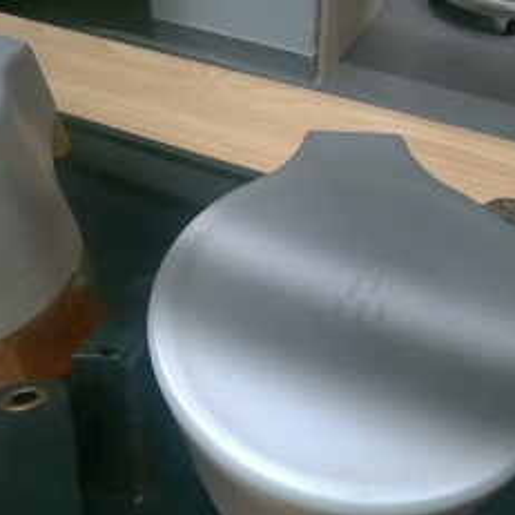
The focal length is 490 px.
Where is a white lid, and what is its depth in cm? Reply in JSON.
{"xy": [362, 344], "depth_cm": 6.8}
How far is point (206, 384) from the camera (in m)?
0.065
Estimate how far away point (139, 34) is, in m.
1.751
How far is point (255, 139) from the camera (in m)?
0.365
